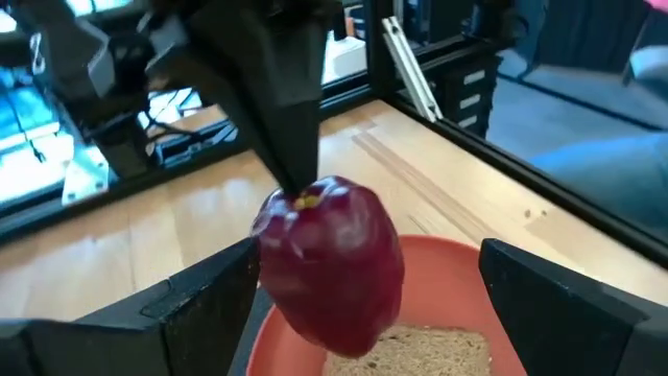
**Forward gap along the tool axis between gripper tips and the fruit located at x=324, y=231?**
2.0 centimeters

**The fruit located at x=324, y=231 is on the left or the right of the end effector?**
Left

